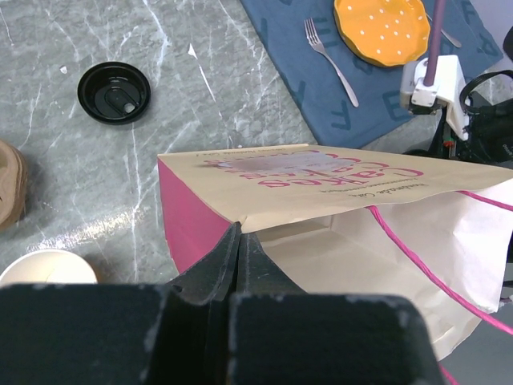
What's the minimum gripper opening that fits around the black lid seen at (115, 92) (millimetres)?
89
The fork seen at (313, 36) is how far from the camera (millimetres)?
526
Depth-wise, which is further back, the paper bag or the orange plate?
orange plate
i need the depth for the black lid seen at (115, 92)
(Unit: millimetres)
424
